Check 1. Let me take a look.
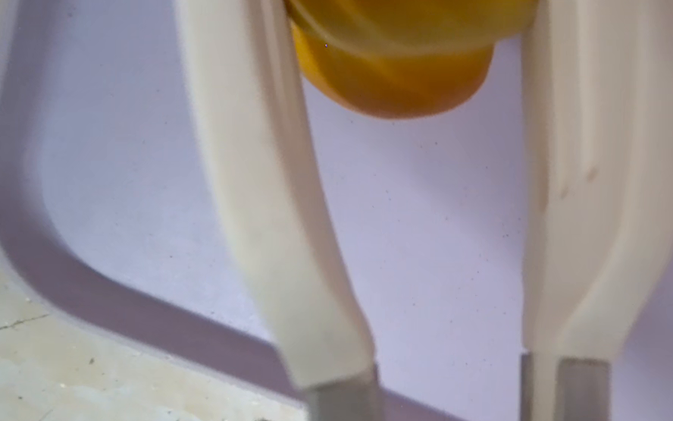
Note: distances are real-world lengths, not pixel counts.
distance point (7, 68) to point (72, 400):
3.7in.
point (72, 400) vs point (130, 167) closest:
Point (130, 167).
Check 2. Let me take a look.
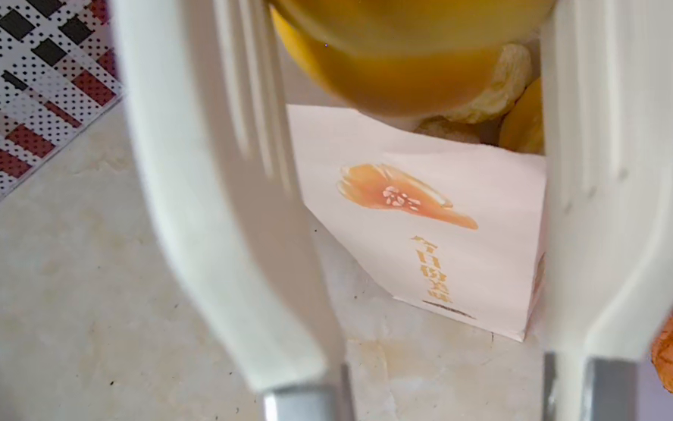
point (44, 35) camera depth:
22.4in.
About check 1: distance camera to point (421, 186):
6.0in.
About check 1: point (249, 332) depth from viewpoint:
6.7in.
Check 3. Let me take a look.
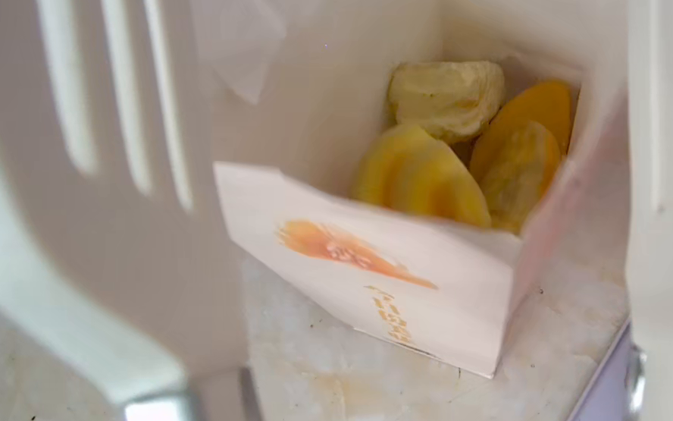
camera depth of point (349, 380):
14.4in.
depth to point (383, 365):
14.2in.
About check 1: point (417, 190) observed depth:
6.0in.
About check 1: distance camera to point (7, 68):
6.3in.
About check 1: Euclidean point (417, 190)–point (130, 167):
3.1in.
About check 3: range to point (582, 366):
12.6in.
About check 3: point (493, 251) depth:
4.7in.
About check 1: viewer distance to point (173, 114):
6.2in.
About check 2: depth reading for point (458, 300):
11.4in.
